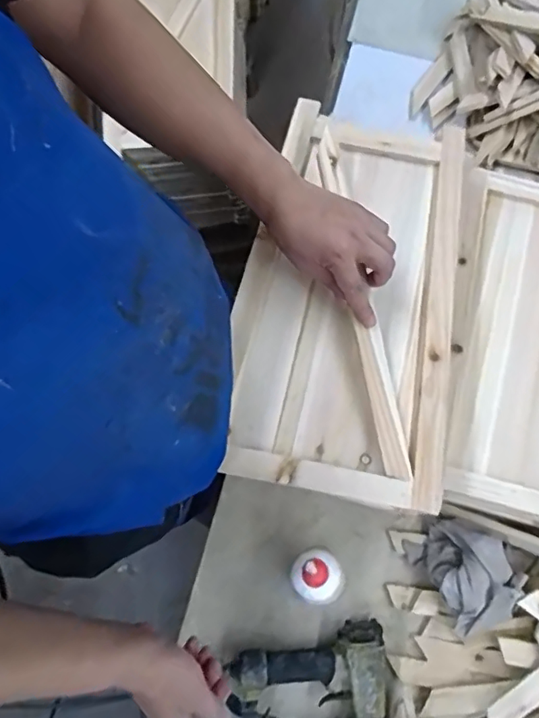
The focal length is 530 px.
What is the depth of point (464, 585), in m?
0.621
